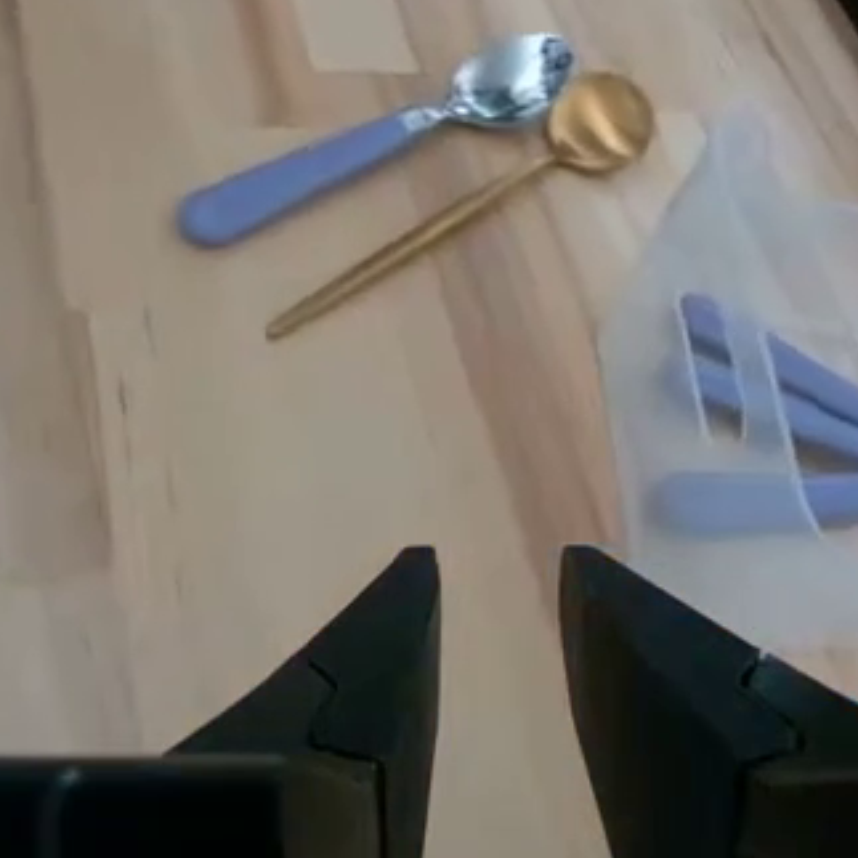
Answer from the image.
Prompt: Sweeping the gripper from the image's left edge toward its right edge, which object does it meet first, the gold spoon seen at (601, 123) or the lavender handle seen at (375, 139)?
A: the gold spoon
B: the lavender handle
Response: B

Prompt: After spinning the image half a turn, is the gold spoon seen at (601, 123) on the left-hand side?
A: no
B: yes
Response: B

